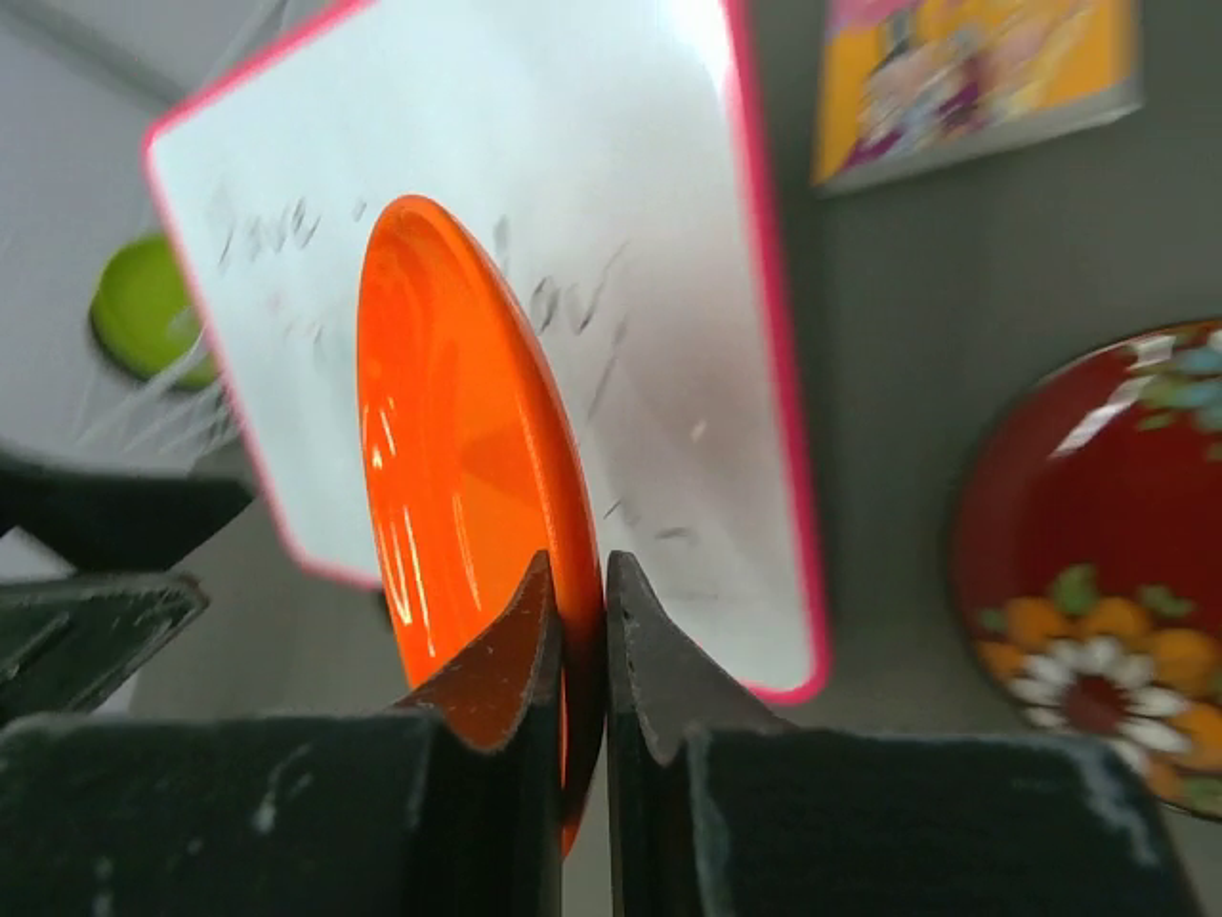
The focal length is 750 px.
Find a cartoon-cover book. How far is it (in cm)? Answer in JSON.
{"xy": [936, 85], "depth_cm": 34.1}
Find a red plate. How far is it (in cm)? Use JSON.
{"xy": [1083, 545], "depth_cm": 26.2}
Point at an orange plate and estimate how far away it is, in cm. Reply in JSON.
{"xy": [472, 472], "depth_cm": 20.8}
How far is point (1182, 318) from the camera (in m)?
0.27
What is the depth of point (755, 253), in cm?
23.3
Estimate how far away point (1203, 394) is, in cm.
25.0
